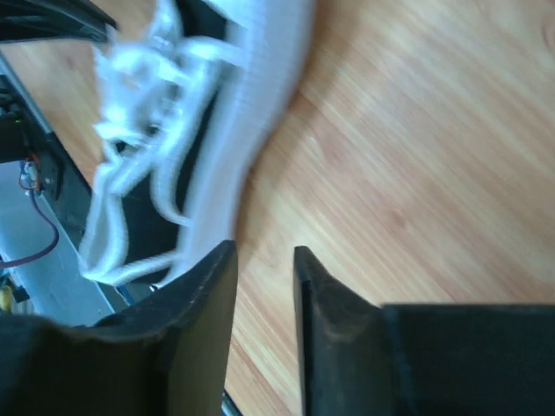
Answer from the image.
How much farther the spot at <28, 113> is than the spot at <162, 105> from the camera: 27 cm.
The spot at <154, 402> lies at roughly 6 cm from the camera.
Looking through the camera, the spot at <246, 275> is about 29 cm away.
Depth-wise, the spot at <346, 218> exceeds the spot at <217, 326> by 10 cm.
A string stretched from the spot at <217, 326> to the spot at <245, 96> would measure 13 cm.
